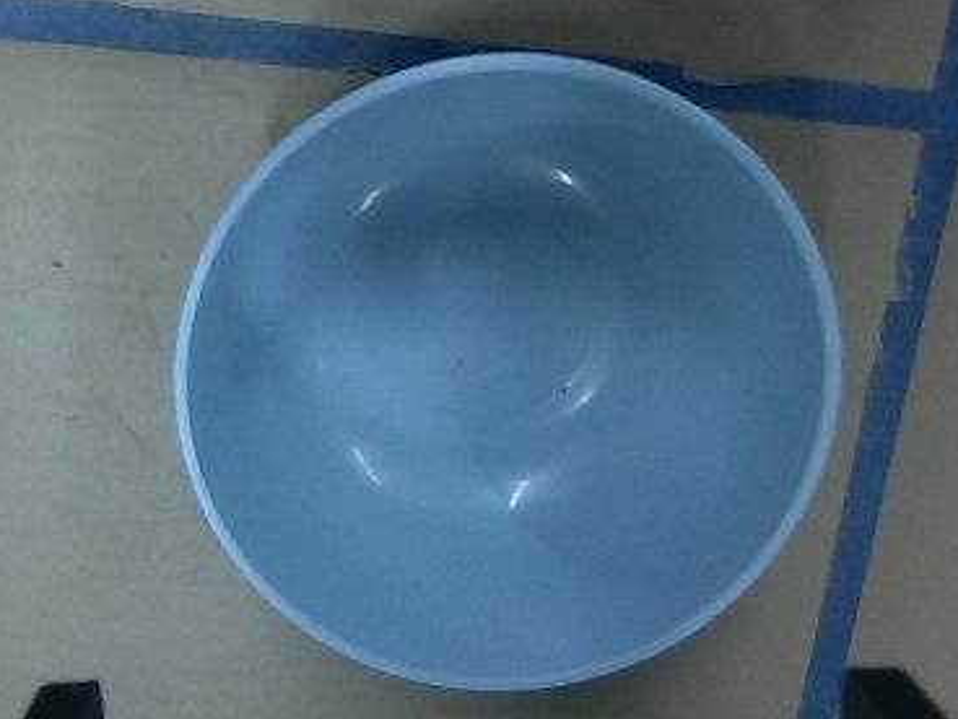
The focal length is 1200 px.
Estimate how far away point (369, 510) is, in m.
0.287
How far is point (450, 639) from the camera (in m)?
0.268
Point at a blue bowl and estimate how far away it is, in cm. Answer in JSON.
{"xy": [510, 367], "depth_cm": 29.6}
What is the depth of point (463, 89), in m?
0.238
